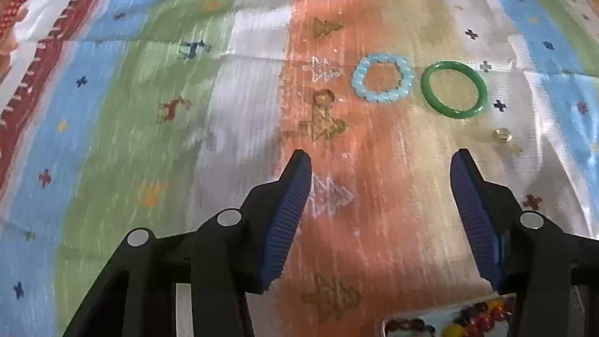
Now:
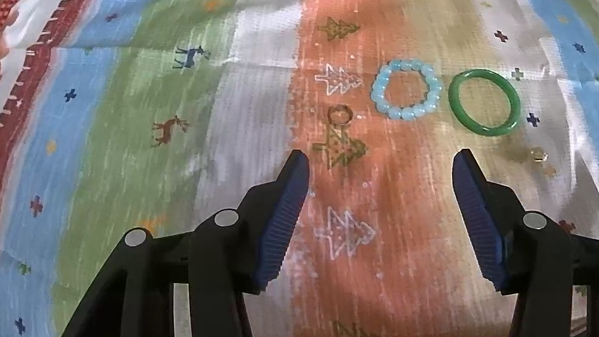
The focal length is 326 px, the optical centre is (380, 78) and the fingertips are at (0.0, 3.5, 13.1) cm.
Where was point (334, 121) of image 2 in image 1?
[318, 103]
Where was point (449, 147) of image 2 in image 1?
[420, 126]
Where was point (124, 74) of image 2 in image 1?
[132, 64]
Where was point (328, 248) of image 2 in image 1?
[311, 208]
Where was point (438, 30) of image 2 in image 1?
[412, 29]
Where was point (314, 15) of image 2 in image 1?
[302, 15]
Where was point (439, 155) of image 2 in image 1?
[411, 132]
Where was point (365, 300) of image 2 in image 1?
[343, 255]
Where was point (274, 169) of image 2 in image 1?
[265, 141]
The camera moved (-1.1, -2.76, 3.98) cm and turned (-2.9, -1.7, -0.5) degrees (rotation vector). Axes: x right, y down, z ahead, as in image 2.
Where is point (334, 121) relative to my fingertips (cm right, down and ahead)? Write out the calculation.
In image 1: (318, 103)
Lens distortion: small
Without the rotation = (318, 103) rotated by (2.9, 1.7, 0.5) degrees = (328, 86)
Disparity in y = 86 - 121 = -35 px
Pixels from centre = 86 - 78 = 8 px
Depth = (focal length * move down - pixels from centre * move ahead) / disparity = (326 * (-2.76) - 8 * 3.98) / (-35) = (-899.76 - 31.84) / (-35) = -931.6 / (-35) = 26.6 cm
Right of the camera = (x - centre x) * depth / focal length = (334 - 380) * 26.6 / 326 = -3.8 cm
Down from the camera = (y - centre y) * depth / focal length = (121 - 78) * 26.6 / 326 = 3.5 cm
Offset = (right, down, depth) - fingertips = (-3.8, 3.5, 26.6) - (0.0, 3.5, 13.1) = (-3.8, 0.0, 13.5) cm
Between the fingers? no
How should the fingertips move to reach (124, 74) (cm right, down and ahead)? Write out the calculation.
In image 1: (132, 64)
Lens distortion: too large to triangulate
Depth ~ 23.4 cm
Right of the camera ~ -23.8 cm
Down from the camera ~ -0.3 cm
Offset = (right, down, depth) - fingertips = (-23.8, -0.3, 23.4) - (0.0, 3.5, 13.1) = (-23.8, -3.8, 10.3) cm
Between the fingers? no
